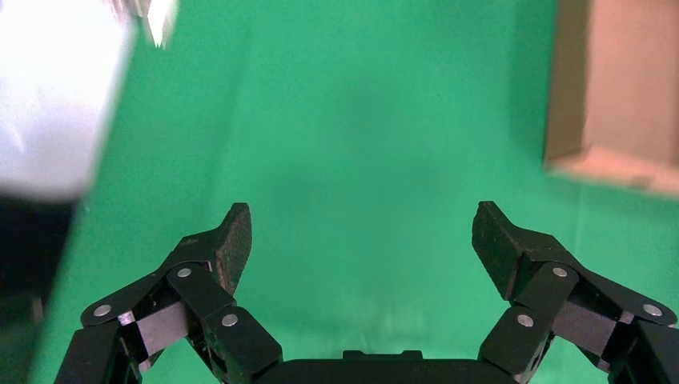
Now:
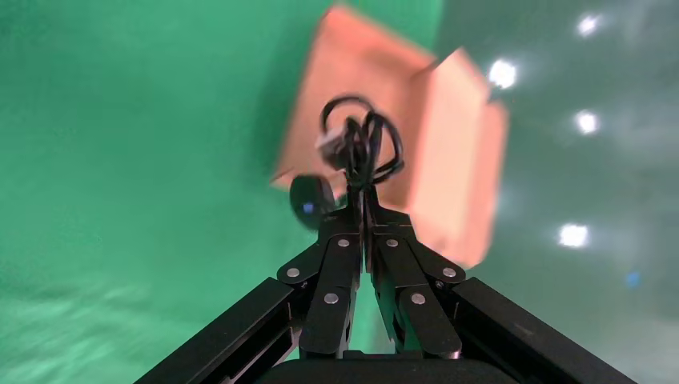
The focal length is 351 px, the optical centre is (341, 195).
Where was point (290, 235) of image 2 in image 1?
[559, 212]
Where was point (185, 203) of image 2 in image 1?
[435, 183]
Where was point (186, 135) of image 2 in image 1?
[425, 98]
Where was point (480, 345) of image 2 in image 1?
on the gripper
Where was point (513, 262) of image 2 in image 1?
out of view
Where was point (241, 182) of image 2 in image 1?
[493, 149]
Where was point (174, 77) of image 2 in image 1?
[400, 29]
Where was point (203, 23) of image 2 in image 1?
out of view
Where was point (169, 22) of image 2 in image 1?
out of view
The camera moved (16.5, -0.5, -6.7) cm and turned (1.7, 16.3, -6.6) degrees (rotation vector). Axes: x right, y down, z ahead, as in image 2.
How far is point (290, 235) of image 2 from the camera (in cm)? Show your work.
Match in image 1: (559, 212)
Lens distortion: small
With the camera's turn undone = (559, 212) rotated by (-1.7, -16.3, 6.6) degrees = (436, 237)
Shift in x = 436 - 290 = 146 px
Pixels from centre = 436 - 341 = 95 px
Depth = (focal length * move right - pixels from centre * move ahead) / shift = (351 * 16.5 - 95 * (-6.7)) / 146 = (5791.5 - (-636.5)) / 146 = 6428 / 146 = 44.0 cm
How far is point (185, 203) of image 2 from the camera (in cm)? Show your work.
Match in image 1: (435, 183)
Lens distortion: small
With the camera's turn undone = (435, 183) rotated by (-1.7, -16.3, 6.6) degrees = (333, 199)
Shift in x = 333 - 185 = 148 px
Pixels from centre = 333 - 341 = -8 px
Depth = (focal length * move right - pixels from centre * move ahead) / shift = (351 * 16.5 - (-8) * (-6.7)) / 148 = (5791.5 - 53.6) / 148 = 5737.9 / 148 = 38.8 cm
